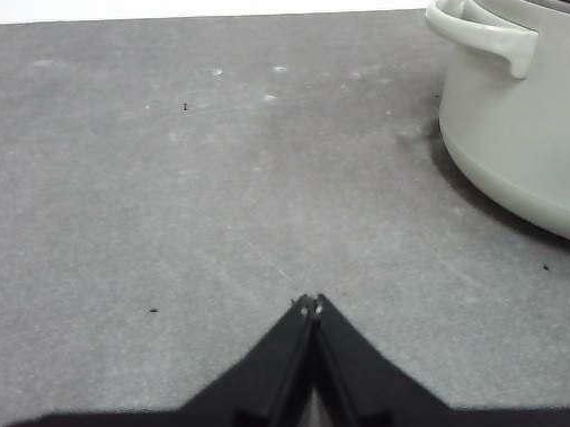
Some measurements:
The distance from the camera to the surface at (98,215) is 33.6 centimeters.
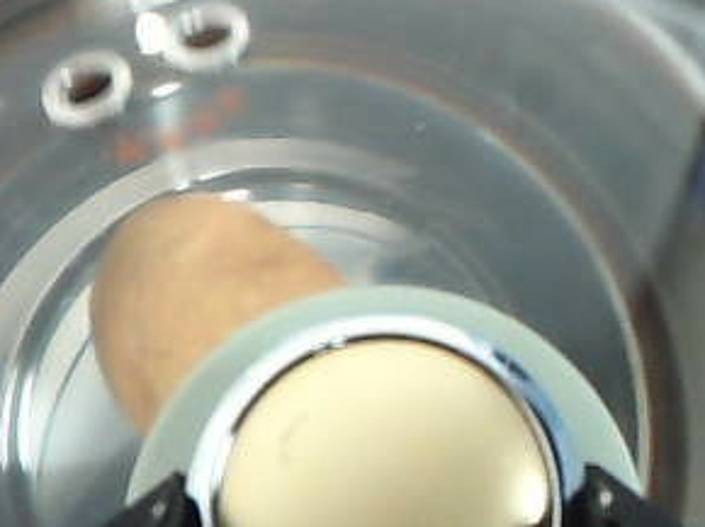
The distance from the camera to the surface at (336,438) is 11.7 centimeters.
